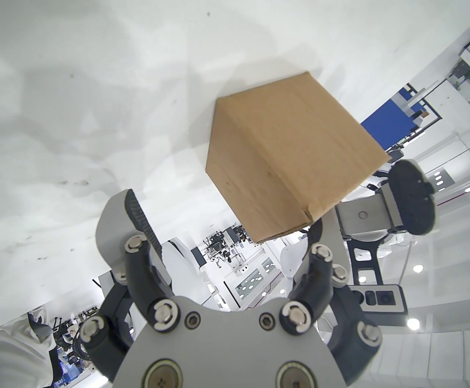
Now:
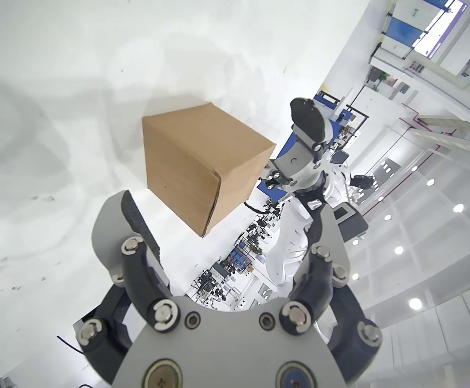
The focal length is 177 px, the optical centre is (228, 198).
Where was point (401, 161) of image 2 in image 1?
[457, 177]
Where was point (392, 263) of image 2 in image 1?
[406, 278]
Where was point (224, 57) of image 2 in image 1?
[349, 14]
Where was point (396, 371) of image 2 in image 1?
[370, 376]
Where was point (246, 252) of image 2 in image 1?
hidden
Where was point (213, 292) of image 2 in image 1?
[220, 252]
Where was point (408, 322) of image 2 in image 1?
[399, 337]
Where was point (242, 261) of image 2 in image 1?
hidden
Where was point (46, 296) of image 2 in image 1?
[73, 261]
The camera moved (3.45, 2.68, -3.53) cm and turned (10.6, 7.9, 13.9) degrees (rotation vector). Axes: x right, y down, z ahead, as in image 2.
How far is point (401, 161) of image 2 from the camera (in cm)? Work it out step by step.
Match in image 1: (457, 177)
Lens distortion: too large to triangulate
Estimated depth ≈ 654.4 cm
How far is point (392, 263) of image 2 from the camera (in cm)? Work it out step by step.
Match in image 1: (406, 278)
Lens distortion: too large to triangulate
Estimated depth ≈ 514.6 cm
